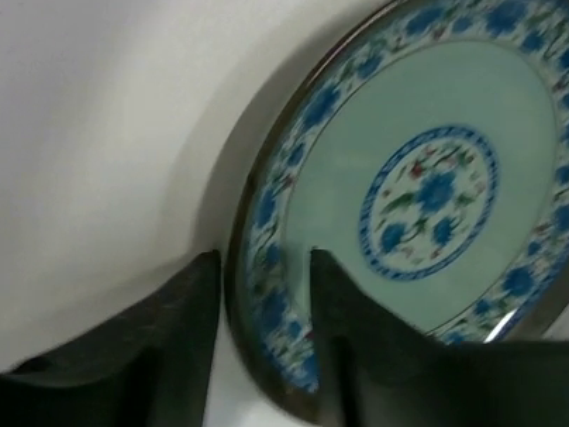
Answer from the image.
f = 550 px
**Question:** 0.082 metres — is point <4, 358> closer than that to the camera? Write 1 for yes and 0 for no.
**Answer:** 0

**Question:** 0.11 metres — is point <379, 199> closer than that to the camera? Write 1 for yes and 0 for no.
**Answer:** 0

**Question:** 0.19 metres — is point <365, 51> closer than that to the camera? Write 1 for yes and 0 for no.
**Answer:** 1

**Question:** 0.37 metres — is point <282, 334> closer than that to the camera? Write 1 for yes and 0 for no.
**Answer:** 1

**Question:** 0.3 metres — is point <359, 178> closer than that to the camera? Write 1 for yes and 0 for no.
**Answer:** 1

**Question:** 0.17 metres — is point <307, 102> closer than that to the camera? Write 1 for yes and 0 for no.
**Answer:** 1

